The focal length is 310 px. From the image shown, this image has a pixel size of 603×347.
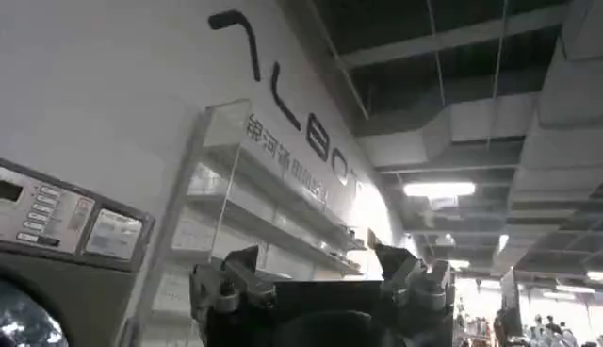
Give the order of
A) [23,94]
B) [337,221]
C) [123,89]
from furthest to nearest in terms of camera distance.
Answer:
[337,221] > [123,89] > [23,94]

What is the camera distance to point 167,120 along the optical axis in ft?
5.91

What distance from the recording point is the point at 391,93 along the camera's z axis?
195.54 inches

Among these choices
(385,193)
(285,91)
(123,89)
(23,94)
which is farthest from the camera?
(385,193)

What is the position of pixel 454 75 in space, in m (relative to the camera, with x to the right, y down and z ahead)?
(2.116, -1.467, 4.394)

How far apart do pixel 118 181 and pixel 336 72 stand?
340.6 centimetres

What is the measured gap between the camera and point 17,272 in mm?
497

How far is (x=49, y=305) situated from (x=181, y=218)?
126.5cm

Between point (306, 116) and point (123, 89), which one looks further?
point (306, 116)

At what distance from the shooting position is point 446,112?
4.57m

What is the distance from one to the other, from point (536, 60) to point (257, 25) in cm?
354.6

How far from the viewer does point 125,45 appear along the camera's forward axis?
1587 millimetres

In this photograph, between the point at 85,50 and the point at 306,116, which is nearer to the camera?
the point at 85,50

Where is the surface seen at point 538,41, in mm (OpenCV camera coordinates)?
(2739, -1625, 3624)

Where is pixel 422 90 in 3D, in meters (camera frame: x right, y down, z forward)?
(1.777, -1.341, 4.712)

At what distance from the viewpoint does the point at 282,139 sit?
294.9 centimetres

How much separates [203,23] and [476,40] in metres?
2.92

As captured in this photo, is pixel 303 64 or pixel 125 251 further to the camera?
pixel 303 64

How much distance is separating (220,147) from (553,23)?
3527 millimetres

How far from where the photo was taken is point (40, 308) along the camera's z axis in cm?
52.2

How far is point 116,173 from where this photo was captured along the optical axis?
1.53 meters

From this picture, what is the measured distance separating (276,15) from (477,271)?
295.73 inches

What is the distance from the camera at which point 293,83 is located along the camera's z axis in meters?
3.19
